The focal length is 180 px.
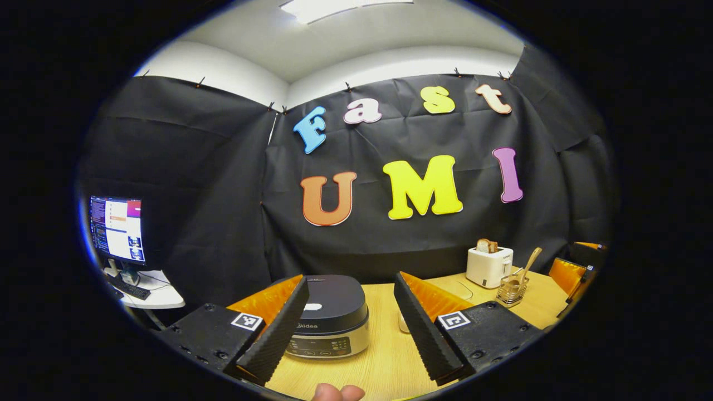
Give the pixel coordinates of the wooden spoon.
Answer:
[527,264]

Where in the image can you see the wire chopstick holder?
(507, 291)

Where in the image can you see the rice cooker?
[329,323]

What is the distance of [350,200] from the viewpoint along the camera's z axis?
83.2 cm

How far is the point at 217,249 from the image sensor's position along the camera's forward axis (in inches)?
27.01

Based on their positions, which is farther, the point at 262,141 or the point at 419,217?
the point at 262,141

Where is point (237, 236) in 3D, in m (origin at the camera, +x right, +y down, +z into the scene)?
(-0.646, 0.213, 0.798)

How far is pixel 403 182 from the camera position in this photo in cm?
74.6

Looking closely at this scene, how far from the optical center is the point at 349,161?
86.5 centimetres

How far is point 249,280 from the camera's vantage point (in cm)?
78.7

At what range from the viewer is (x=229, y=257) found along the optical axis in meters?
0.733

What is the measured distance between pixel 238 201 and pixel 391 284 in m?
0.942

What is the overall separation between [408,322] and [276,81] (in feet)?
7.479

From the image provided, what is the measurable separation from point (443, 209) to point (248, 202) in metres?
1.009

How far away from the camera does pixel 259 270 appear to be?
33.79 inches

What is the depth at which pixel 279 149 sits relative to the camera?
3.382 ft

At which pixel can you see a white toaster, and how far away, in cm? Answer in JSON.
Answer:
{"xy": [488, 265], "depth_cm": 43.4}

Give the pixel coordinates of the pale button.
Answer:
(312,306)

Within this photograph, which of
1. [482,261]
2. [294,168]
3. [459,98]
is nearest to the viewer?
[482,261]

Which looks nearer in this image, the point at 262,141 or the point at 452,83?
the point at 452,83

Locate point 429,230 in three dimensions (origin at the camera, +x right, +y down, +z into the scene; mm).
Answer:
(315, 132, 691)

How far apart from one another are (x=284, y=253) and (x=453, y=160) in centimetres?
102.2

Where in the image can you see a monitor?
[116,229]
